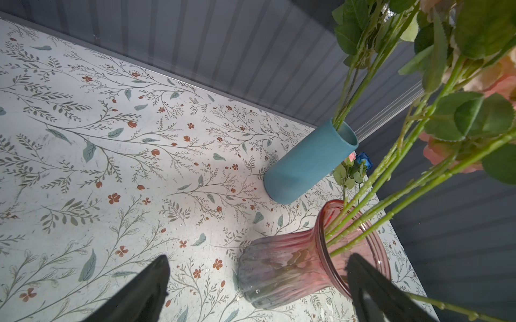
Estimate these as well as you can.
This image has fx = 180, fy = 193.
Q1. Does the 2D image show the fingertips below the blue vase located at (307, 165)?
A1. Yes.

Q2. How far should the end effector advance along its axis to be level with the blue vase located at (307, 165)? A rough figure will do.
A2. 0.25m ahead.

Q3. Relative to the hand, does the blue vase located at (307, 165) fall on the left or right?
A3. Right, judging by the image.

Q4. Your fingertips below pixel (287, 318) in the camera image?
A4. No.

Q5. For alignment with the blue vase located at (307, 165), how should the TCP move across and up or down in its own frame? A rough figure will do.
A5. The gripper should go 0.10m to the right and 0.08m down.

